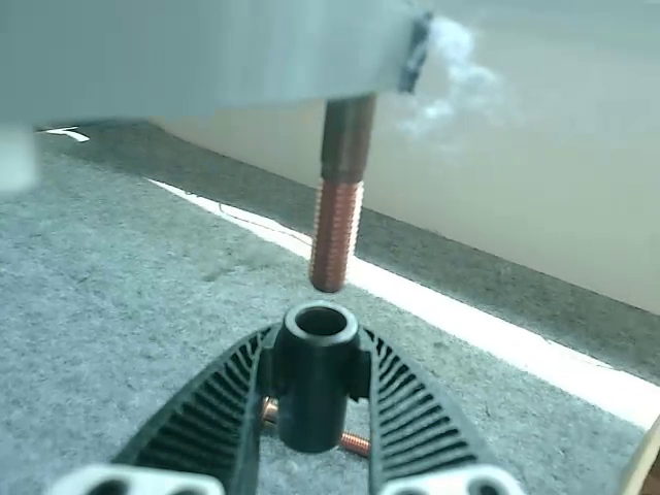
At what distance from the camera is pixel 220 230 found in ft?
1.518

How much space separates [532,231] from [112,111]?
473 mm

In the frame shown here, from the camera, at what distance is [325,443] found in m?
0.127

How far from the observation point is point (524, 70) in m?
0.424

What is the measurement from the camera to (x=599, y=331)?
392 mm

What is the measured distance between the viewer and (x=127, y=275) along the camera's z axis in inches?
14.86

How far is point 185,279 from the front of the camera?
382 millimetres

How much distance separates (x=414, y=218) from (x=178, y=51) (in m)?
0.495

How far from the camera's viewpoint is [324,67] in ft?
0.209

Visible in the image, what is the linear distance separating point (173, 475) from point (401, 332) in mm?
295

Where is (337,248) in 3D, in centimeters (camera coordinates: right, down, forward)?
(-0.1, 0.0, 10.5)

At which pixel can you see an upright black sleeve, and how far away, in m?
[311, 387], 0.117 m

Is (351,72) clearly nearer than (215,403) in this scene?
Yes

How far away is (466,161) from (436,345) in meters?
0.216

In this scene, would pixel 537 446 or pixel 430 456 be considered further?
pixel 537 446

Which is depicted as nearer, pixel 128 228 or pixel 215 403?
pixel 215 403

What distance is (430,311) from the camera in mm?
386

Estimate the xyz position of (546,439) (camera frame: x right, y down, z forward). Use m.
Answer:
(0.125, 0.117, 0.285)
